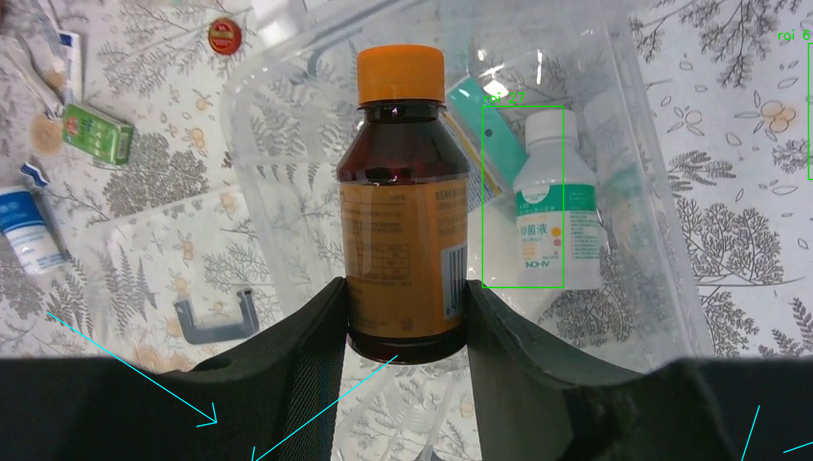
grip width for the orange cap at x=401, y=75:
1.5 cm
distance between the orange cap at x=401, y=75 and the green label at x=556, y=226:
13.3 cm
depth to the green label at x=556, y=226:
21.8 cm
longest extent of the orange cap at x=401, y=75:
2.6 cm
